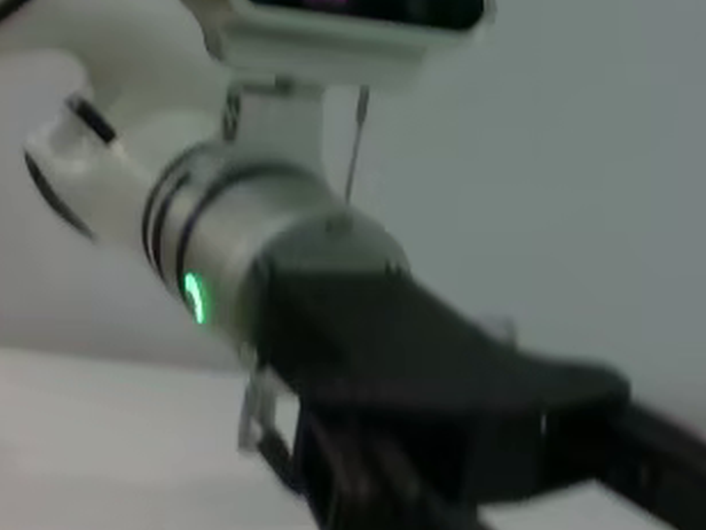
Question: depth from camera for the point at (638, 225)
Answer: roughly 82.1 centimeters

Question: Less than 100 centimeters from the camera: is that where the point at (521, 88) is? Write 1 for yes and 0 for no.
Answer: 1

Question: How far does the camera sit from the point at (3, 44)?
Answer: roughly 48.4 centimeters

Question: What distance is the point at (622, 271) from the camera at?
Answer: roughly 82.7 centimeters

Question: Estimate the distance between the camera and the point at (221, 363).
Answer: roughly 81.3 centimeters

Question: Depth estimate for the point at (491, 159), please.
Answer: roughly 80.0 centimeters

